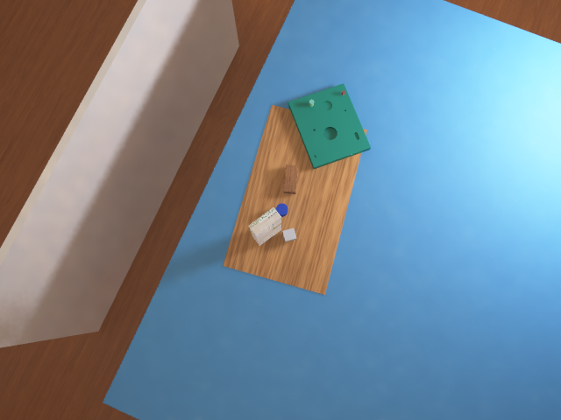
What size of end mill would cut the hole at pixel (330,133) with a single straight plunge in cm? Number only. 3.6
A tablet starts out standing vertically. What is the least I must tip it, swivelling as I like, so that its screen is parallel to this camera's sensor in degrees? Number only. 79
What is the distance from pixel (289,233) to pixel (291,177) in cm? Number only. 14.3
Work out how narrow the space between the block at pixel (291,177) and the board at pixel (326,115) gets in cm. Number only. 3.6
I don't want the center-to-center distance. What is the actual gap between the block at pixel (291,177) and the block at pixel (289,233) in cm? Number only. 9.1
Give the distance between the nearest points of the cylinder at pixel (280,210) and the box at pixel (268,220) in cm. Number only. 1.7
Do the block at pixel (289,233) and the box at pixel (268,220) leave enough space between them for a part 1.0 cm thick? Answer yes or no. no
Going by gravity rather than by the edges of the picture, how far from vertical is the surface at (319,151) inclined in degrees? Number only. 89
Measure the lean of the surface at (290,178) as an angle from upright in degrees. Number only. 90
